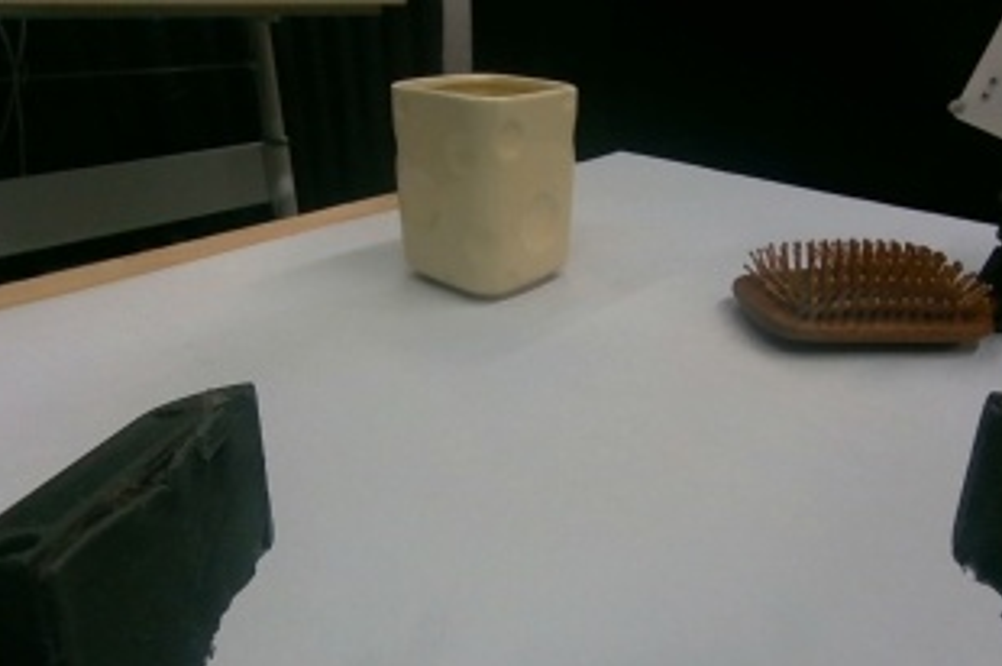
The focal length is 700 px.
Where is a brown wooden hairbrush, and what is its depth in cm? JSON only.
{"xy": [845, 292], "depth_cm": 36.1}
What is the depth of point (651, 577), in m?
0.22
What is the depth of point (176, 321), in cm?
36.7
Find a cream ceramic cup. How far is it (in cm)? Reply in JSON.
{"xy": [483, 121], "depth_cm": 34.7}
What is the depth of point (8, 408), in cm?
28.9
